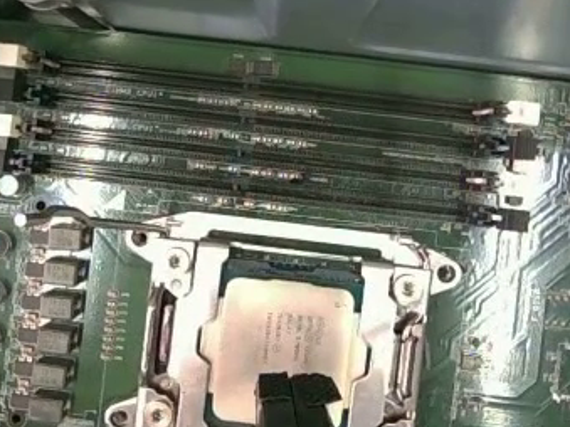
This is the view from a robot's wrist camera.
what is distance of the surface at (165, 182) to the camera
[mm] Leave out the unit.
204
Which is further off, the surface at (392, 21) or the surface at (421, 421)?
surface at (421, 421)
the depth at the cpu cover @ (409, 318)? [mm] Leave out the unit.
206
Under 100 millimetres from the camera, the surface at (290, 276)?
No
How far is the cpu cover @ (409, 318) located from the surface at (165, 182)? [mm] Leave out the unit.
84
